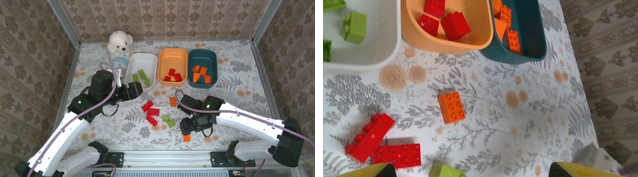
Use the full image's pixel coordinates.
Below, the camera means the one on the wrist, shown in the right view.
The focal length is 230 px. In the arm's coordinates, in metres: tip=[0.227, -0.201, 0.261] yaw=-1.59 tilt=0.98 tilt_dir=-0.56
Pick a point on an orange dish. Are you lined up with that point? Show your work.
Orange dish: pixel (454, 44)
Spot straight below the gripper: (349, 172)
Gap right in the image ≈ 0.106 m
Gap up in the image ≈ 0.182 m
Image right, in the arm's axes = (cos(yaw), sin(yaw)) = (cos(-1.59), sin(-1.59)) = (-0.019, -1.000)
Image up, in the arm's axes = (-sin(yaw), cos(yaw)) = (1.000, -0.019)
Move = gap right · image right + gap up · image up = 0.106 · (-0.019, -1.000) + 0.182 · (1.000, -0.019) = (0.180, -0.109) m
New position = tip + move = (0.227, -0.201) + (0.180, -0.109) = (0.407, -0.310) m
Length of the move = √(0.180² + (-0.109)²) = 0.210 m
Lined up (within 0.02 m)? 0.210 ≥ 0.02, so no
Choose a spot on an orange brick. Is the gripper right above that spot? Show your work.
Orange brick: pixel (451, 108)
Spot straight below the gripper: (349, 172)
Gap right in the image ≈ 0.133 m
Gap up in the image ≈ 0.098 m
Image right, in the arm's axes = (cos(yaw), sin(yaw)) = (cos(-1.59), sin(-1.59)) = (-0.019, -1.000)
Image up, in the arm's axes = (-sin(yaw), cos(yaw)) = (1.000, -0.019)
Move = gap right · image right + gap up · image up = 0.133 · (-0.019, -1.000) + 0.098 · (1.000, -0.019) = (0.095, -0.135) m
New position = tip + move = (0.227, -0.201) + (0.095, -0.135) = (0.322, -0.336) m
Length of the move = √(0.095² + (-0.135)²) = 0.165 m
Lined up (within 0.02 m)? 0.165 ≥ 0.02, so no
